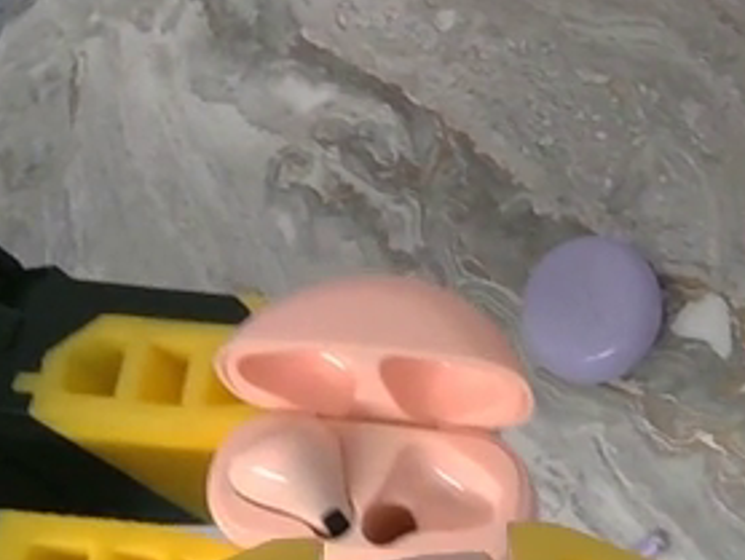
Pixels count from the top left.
required jaw opening for the purple rounded disc located at 593,306 (m):
0.047
measured depth of the purple rounded disc located at 593,306 (m):
0.344
